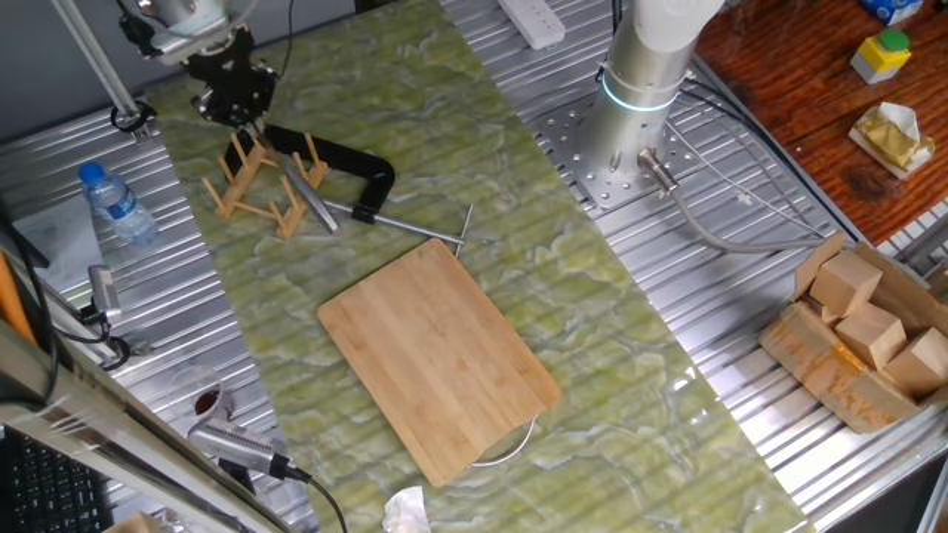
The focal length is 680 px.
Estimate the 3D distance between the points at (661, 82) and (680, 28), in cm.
10.7
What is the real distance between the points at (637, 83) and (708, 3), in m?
0.170
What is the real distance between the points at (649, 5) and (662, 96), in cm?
18.9
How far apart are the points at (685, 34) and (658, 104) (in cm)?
14.8
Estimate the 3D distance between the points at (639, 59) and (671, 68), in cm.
5.1
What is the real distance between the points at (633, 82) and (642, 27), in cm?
10.5
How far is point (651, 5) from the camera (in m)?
0.904
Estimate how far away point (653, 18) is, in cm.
92.3
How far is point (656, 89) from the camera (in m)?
1.042
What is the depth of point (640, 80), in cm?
103.0
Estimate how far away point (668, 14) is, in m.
0.911
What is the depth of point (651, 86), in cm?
103.6
